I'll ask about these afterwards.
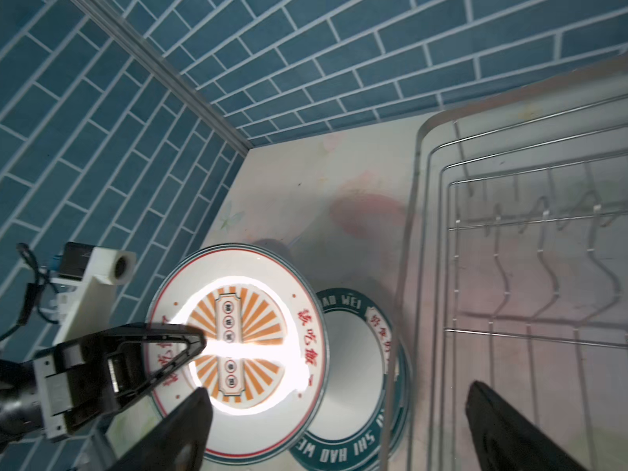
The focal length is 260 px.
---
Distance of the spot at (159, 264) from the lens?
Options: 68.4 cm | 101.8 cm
68.4 cm
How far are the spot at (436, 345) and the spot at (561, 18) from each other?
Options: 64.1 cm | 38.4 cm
38.4 cm
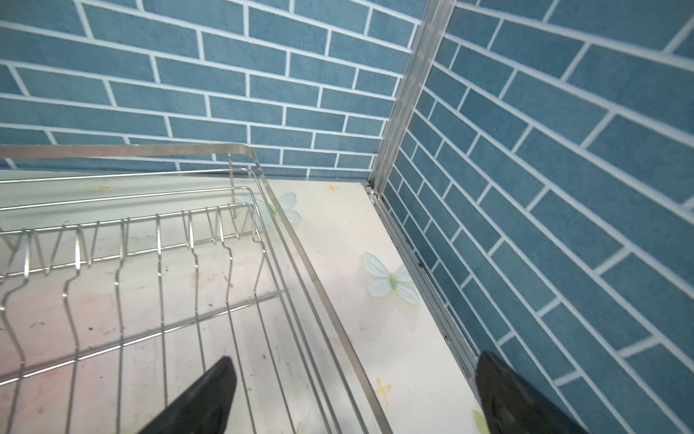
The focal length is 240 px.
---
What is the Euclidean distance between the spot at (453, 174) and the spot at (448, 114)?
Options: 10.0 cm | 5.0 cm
10.0 cm
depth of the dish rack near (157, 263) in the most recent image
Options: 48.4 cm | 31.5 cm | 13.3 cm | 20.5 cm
31.5 cm
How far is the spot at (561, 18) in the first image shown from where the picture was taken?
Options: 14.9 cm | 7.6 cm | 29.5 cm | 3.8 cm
29.5 cm
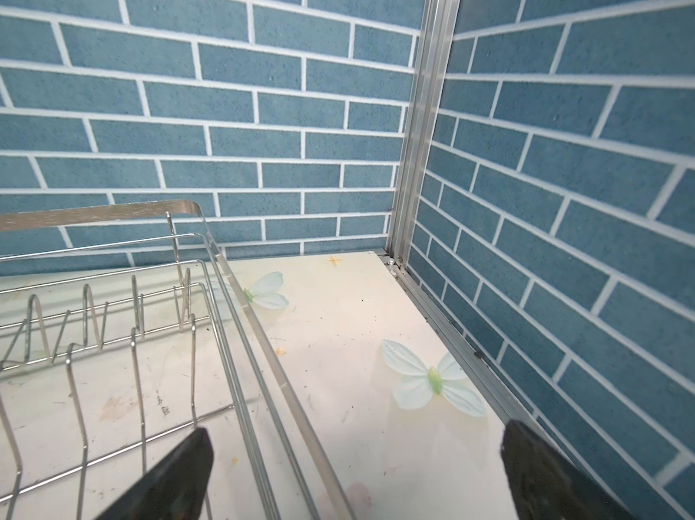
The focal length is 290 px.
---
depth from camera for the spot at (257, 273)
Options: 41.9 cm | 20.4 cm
41.9 cm
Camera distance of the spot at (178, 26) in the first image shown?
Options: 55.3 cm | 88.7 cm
55.3 cm
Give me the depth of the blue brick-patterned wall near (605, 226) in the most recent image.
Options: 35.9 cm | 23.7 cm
23.7 cm
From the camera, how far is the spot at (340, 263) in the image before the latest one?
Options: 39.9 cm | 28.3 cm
39.9 cm
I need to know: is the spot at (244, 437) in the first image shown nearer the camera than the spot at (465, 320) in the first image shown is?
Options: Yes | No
Yes
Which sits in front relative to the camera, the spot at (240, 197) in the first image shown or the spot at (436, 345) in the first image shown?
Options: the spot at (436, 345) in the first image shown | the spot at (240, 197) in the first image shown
the spot at (436, 345) in the first image shown
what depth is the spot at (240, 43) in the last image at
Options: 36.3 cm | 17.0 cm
36.3 cm
